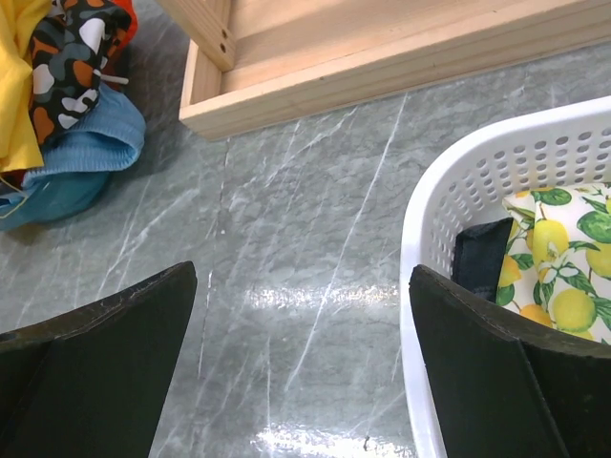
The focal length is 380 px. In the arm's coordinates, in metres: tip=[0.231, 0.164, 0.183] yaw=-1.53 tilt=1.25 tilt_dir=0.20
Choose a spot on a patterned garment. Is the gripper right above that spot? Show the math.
Patterned garment: at (72, 57)
Going straight down, the gripper lands at: (405, 316)
Error right in the picture: about -0.276 m
Error up in the picture: about 0.251 m
Picture right, in the arm's axes = (cos(yaw), sin(yaw)) = (cos(-1.53), sin(-1.53)) = (0.041, -0.999)
Picture up, in the arm's axes = (-sin(yaw), cos(yaw)) = (0.999, 0.041)
Move = error right * picture right + error up * picture up = -0.276 * (0.041, -0.999) + 0.251 * (0.999, 0.041) = (0.239, 0.286) m
Target = tip + move = (0.231, 0.164) + (0.239, 0.286) = (0.470, 0.450) m
Length of the move = sqrt(0.239^2 + 0.286^2) = 0.373 m
Lined up (within 0.02 m)? 0.373 >= 0.02, so no
